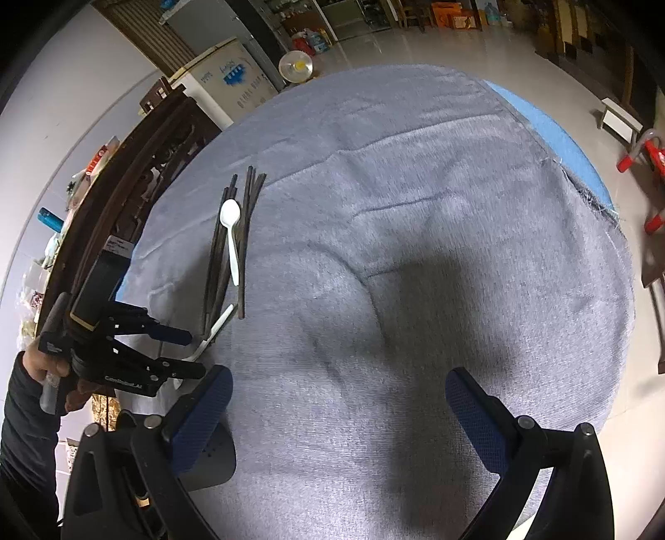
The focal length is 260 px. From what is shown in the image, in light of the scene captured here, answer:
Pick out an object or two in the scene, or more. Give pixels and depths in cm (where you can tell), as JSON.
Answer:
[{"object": "dark carved wooden cabinet", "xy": [137, 165], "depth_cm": 48.4}, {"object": "white freezer", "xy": [228, 79]}, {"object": "chopsticks", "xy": [245, 233], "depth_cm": 29.9}, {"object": "fan", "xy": [295, 67]}]

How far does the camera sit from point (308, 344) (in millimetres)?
215

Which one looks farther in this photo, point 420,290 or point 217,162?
point 217,162

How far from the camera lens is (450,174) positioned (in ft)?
0.718

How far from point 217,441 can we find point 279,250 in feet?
0.675

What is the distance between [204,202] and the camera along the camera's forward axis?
393mm

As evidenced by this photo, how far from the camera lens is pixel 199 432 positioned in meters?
0.072

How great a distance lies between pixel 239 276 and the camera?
0.276 metres

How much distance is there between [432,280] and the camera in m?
0.192

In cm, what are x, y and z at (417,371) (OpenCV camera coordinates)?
(5.8, 5.7, 17.2)

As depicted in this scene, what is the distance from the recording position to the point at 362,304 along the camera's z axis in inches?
8.21

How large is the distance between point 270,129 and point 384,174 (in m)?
0.304

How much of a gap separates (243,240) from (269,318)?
11.4 cm

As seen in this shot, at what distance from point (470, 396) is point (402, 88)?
447 mm

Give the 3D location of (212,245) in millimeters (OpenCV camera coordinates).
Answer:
(-172, -65, 318)

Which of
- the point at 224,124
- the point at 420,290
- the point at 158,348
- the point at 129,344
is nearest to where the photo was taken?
the point at 420,290

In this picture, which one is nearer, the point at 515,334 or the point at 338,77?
the point at 515,334

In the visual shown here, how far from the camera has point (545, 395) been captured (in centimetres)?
12.6
